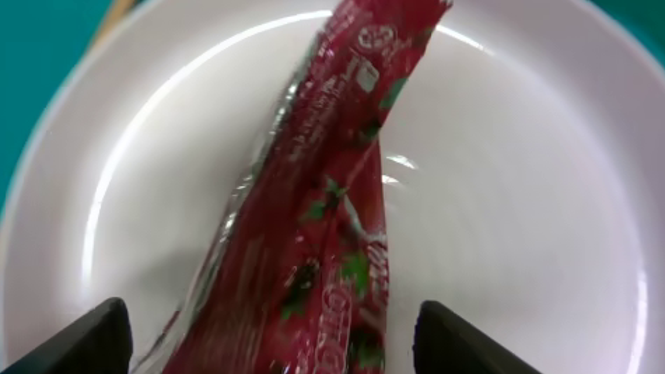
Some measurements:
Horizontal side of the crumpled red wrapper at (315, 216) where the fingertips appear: left
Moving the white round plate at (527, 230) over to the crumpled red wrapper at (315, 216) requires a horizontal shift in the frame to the left.
